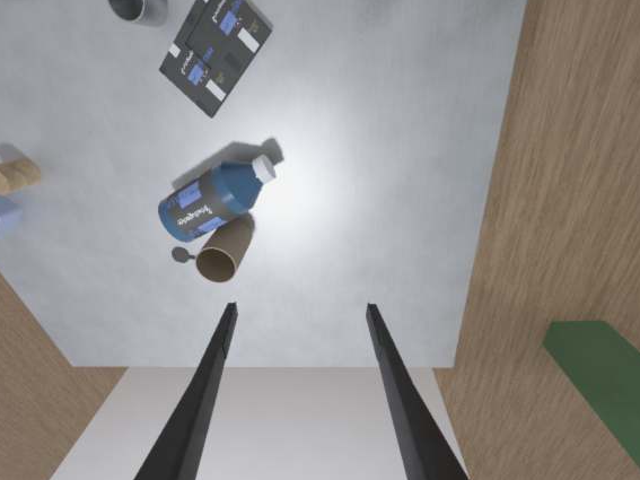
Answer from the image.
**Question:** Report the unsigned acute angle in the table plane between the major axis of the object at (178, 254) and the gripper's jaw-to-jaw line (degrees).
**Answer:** 11 degrees

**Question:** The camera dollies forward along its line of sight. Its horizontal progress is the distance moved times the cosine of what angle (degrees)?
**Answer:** 62 degrees

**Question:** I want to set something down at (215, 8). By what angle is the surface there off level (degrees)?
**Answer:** 1 degree

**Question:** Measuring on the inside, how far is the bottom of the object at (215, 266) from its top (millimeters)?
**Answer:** 77 mm

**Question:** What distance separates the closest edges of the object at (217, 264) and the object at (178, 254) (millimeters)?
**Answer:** 43 mm

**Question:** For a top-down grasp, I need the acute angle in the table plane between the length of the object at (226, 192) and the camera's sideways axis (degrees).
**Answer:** 28 degrees

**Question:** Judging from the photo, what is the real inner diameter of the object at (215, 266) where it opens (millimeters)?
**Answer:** 50 mm

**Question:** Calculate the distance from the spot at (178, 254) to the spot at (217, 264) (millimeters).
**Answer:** 90 mm

